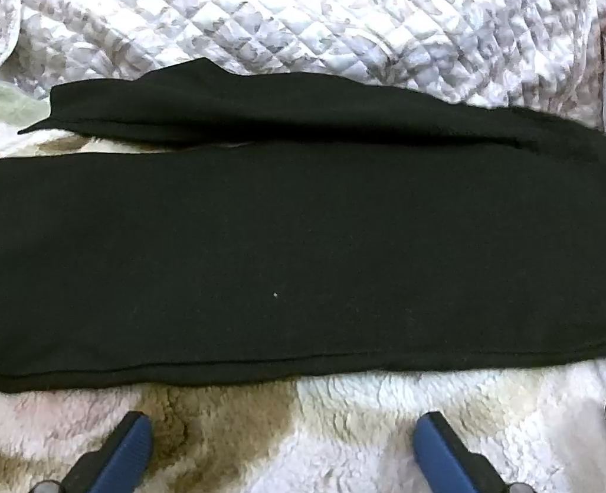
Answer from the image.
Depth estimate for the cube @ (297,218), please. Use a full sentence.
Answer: I'd need a view that shows the cube, and this one doesn't.
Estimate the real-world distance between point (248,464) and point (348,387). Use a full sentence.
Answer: The estimated distance from point (348,387) to point (248,464) is 4.3cm.
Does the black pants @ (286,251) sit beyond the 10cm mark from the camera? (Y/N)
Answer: Y
